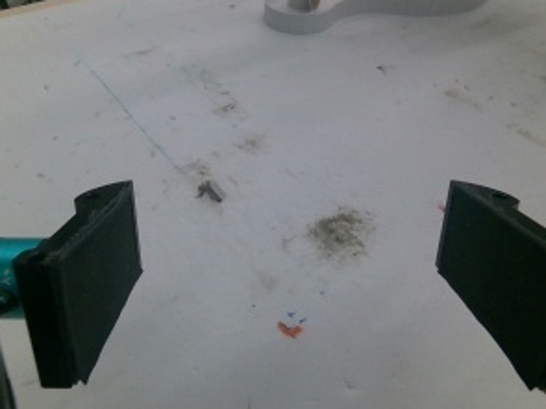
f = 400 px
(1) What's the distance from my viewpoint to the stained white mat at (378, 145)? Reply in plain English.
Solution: In camera coordinates, the stained white mat at (378, 145) has a depth of 9.1 inches.
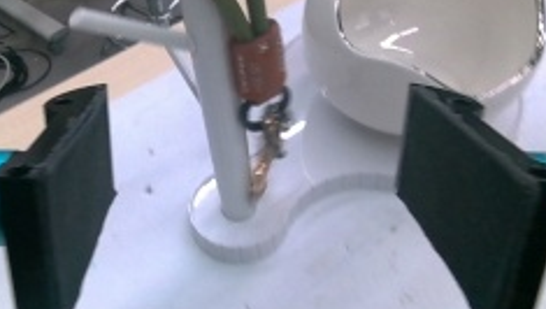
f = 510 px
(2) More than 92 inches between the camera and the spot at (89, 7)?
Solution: No.
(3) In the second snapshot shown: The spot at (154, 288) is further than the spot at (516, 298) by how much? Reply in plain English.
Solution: The extra depth of the spot at (154, 288) over the spot at (516, 298) is 7.6 inches.
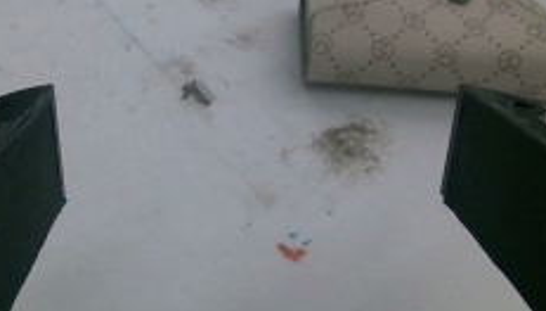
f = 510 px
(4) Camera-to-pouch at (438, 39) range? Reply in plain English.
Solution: From the lens, the pouch at (438, 39) is about 8.2 inches away.
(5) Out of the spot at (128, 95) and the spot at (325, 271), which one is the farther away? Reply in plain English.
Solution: Between the spot at (128, 95) and the spot at (325, 271), the object deeper in the scene is the spot at (128, 95).
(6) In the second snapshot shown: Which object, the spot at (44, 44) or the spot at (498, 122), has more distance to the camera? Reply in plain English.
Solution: In terms of distance to the camera, between the spot at (44, 44) and the spot at (498, 122) the larger belongs to the spot at (44, 44).
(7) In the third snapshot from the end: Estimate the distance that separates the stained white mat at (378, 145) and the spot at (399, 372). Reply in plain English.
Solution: Straight-line distance, the stained white mat at (378, 145) to the spot at (399, 372): 5.1 inches.
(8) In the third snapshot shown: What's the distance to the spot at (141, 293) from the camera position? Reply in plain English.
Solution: The photo places the spot at (141, 293) at a depth of 6.2 inches.
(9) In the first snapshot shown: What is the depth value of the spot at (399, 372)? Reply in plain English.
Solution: The scene depth at the spot at (399, 372) is 5.7 inches.
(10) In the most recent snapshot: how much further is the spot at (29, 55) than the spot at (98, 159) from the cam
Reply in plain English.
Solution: The front-to-back separation from the spot at (98, 159) back to the spot at (29, 55) is 1.3 inches.
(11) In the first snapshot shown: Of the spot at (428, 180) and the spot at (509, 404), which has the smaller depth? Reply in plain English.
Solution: Between the spot at (509, 404) and the spot at (428, 180), the nearer to the camera turns out to be the spot at (509, 404).
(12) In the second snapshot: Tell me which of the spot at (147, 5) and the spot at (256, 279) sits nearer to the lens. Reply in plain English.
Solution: Between the spot at (147, 5) and the spot at (256, 279), the one closer to the camera is the spot at (256, 279).
